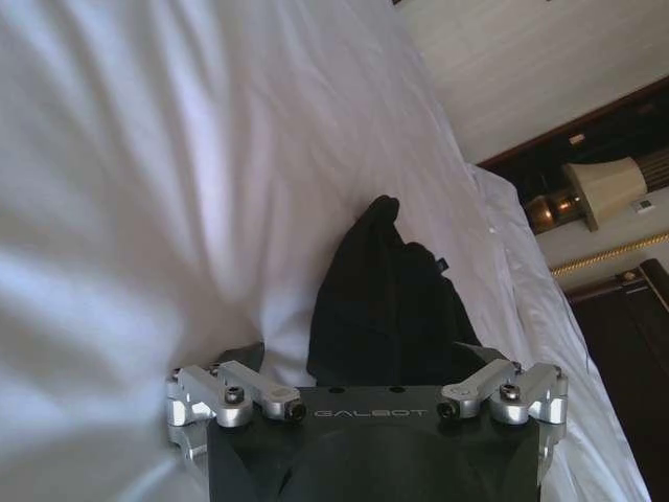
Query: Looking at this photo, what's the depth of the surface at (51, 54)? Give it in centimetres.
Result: 14.1 cm
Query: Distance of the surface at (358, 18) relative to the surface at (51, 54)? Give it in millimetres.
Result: 593 mm
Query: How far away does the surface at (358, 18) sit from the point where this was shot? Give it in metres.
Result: 0.635 m
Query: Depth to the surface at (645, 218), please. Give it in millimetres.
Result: 2300 mm
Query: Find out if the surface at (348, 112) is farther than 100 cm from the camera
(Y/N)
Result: N
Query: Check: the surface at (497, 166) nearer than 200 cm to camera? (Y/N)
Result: N
